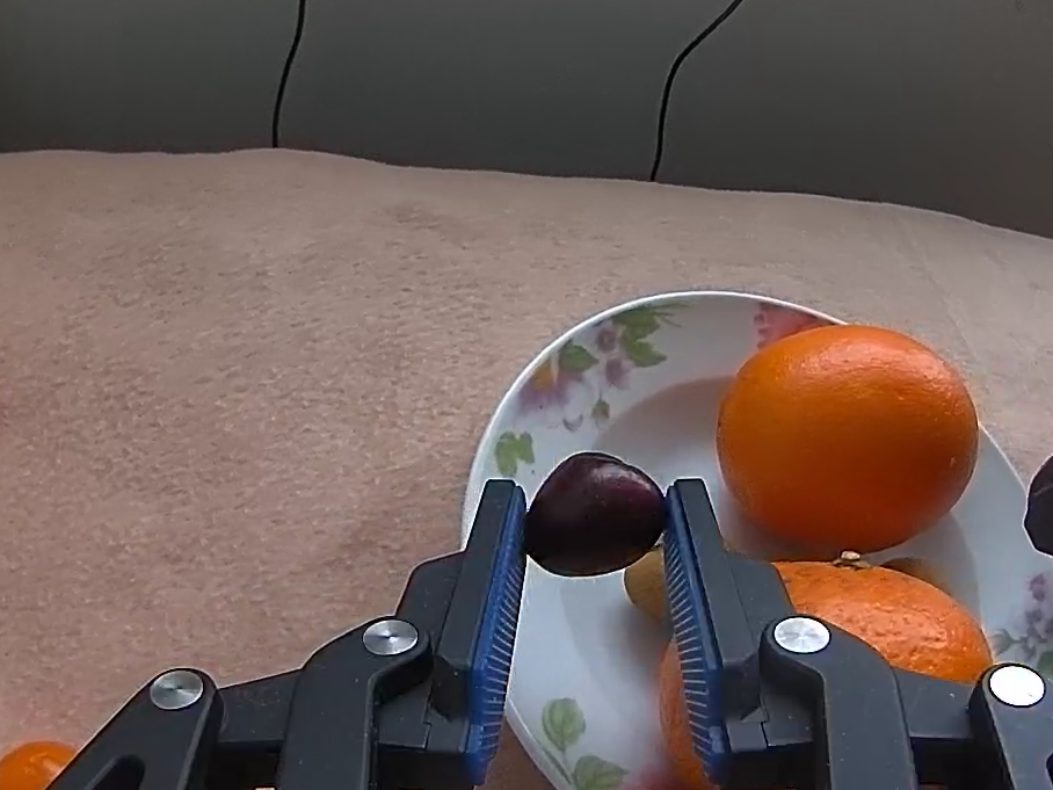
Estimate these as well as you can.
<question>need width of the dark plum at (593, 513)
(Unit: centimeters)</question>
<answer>about 2.1 cm</answer>
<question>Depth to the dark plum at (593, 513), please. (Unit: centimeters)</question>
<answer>about 11.1 cm</answer>
